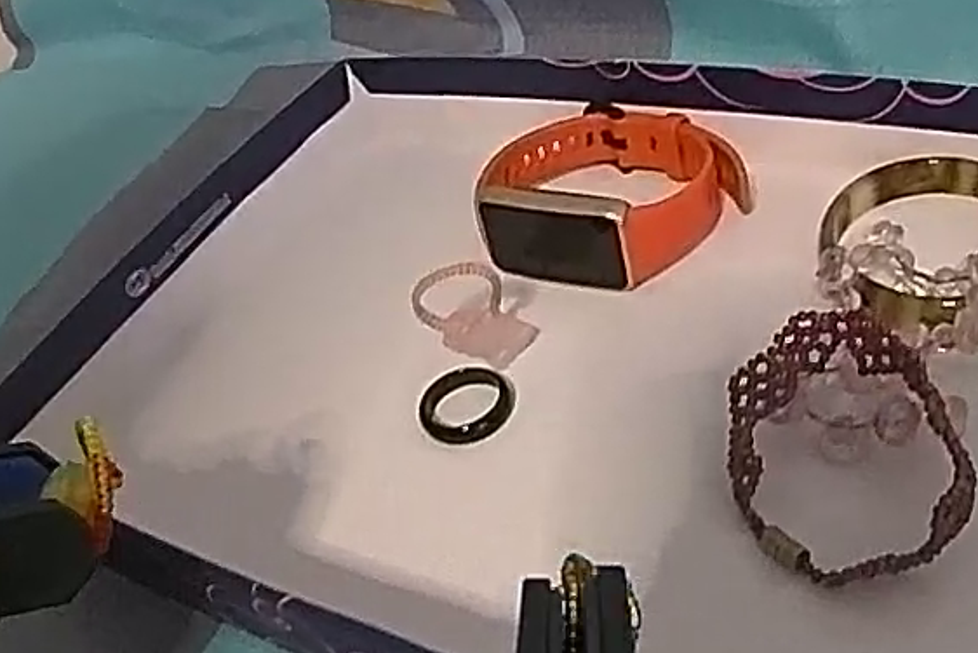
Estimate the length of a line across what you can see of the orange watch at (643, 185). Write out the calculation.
Physical size ≈ 7.2 cm
Edge pixels: (485, 245), (736, 151)
Size in the image = sqrt((736 - 485)^2 + (245 - 151)^2) = 268 px
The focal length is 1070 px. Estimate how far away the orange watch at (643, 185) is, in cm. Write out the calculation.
Distance from the camera = focal length * physical size / size in the image = 1070 * 7.2 / 268 = 28.7 cm
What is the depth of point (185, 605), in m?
0.228
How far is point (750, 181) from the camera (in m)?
0.291
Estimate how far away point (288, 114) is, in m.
0.335
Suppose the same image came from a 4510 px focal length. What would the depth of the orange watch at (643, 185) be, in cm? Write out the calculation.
Distance from the camera = focal length * physical size / size in the image = 4510 * 7.2 / 268 = 121.2 cm
